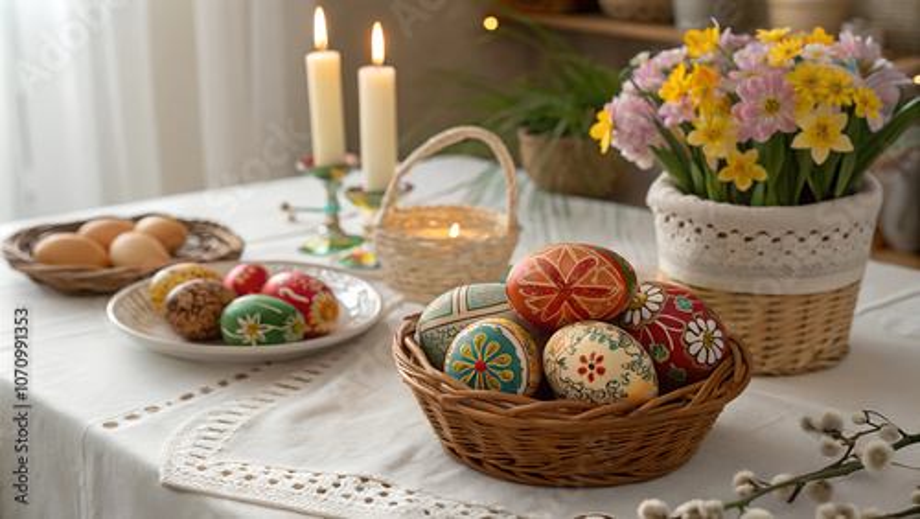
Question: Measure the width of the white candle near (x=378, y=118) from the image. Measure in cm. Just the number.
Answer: 2.8

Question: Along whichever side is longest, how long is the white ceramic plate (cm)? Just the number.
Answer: 19.2

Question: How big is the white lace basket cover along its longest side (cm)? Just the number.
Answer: 14.2

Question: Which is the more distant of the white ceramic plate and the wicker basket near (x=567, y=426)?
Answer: white ceramic plate

